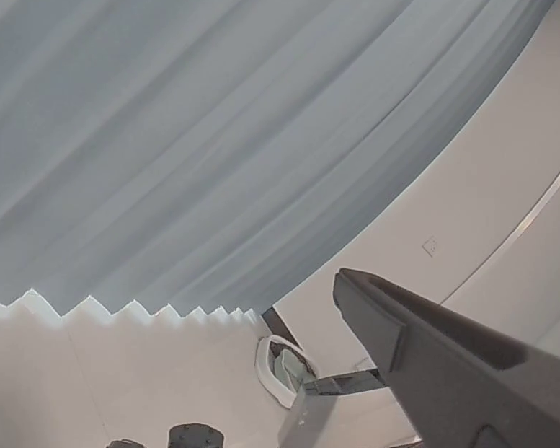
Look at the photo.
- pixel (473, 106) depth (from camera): 1.83 metres
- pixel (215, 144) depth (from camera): 0.70 metres
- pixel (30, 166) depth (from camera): 0.49 metres
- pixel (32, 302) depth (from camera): 0.83 metres
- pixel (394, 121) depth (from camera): 1.18 metres
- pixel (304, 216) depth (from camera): 1.28 metres
